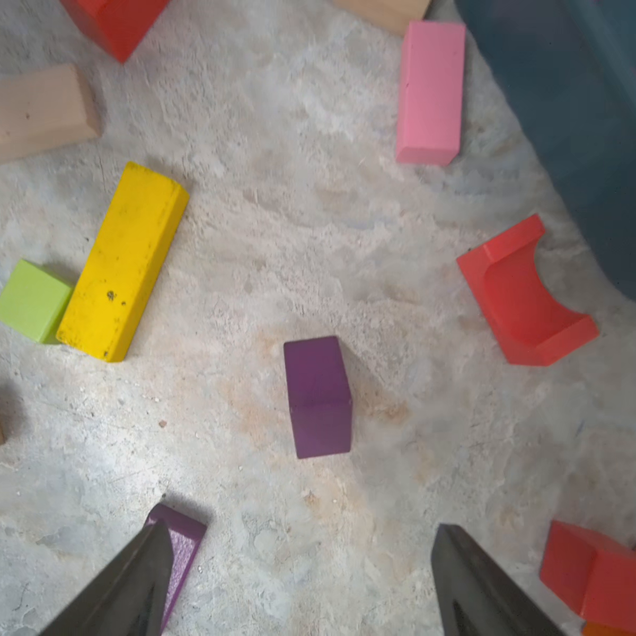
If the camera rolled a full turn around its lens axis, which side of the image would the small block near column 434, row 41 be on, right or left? right
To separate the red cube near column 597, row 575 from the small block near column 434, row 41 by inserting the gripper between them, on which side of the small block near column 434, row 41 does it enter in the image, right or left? right
